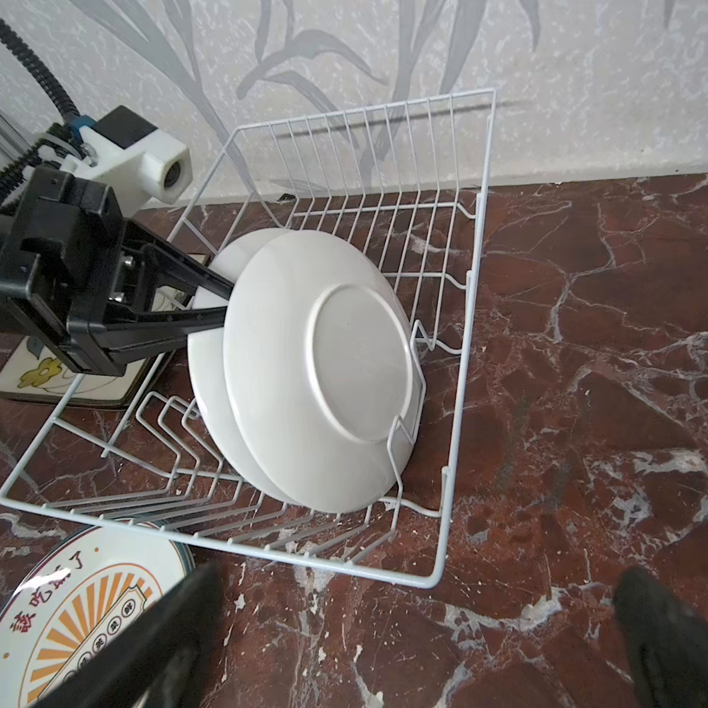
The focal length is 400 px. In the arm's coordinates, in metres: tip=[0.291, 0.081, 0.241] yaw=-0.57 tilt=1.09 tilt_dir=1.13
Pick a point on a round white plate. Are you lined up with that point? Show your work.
Round white plate: at (110, 571)
Where the gripper would land if lowered vertically: (483, 629)
Error right in the picture ~ -0.320 m
Error up in the picture ~ 0.044 m
Picture right, in the arm's axes = (cos(yaw), sin(yaw)) = (cos(-0.57), sin(-0.57)) = (0.842, -0.540)
Picture up, in the arm's axes = (-sin(yaw), cos(yaw)) = (0.540, 0.842)
Move = error right * picture right + error up * picture up = -0.320 * (0.842, -0.540) + 0.044 * (0.540, 0.842) = (-0.246, 0.210) m
Target = tip + move = (0.291, 0.081) + (-0.246, 0.210) = (0.045, 0.291) m
Length of the move = sqrt((-0.246)**2 + 0.210**2) = 0.323 m
Lined up (within 0.02 m)? 0.323 >= 0.02, so no
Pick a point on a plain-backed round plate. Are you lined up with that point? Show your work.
Plain-backed round plate: at (322, 372)
Where the gripper would land if lowered vertically: (483, 629)
Error right in the picture ~ -0.084 m
Error up in the picture ~ 0.133 m
Picture right, in the arm's axes = (cos(yaw), sin(yaw)) = (cos(-0.57), sin(-0.57)) = (0.842, -0.540)
Picture up, in the arm's axes = (-sin(yaw), cos(yaw)) = (0.540, 0.842)
Move = error right * picture right + error up * picture up = -0.084 * (0.842, -0.540) + 0.133 * (0.540, 0.842) = (0.001, 0.157) m
Target = tip + move = (0.291, 0.081) + (0.001, 0.157) = (0.292, 0.238) m
Length of the move = sqrt(0.001**2 + 0.157**2) = 0.157 m
Lined up (within 0.02 m)? 0.157 >= 0.02, so no
